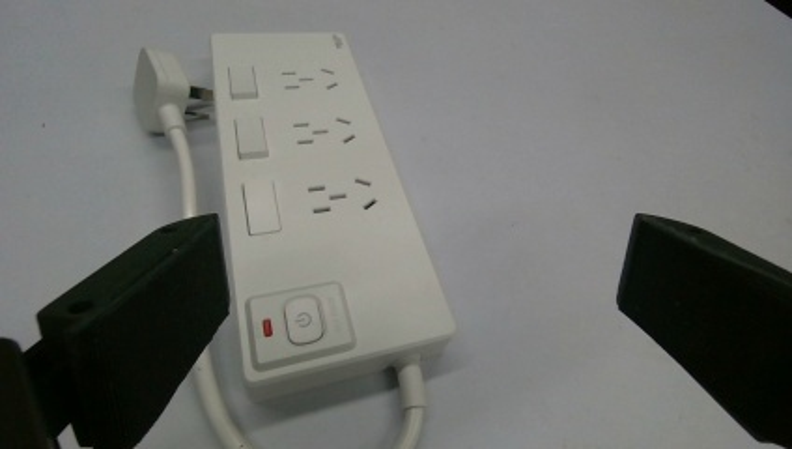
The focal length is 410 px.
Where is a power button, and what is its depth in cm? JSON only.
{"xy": [303, 309], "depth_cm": 15.7}
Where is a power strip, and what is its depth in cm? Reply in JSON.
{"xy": [342, 305], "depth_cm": 16.2}
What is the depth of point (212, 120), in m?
0.239
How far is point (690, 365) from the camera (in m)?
0.078
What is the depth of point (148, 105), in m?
0.211
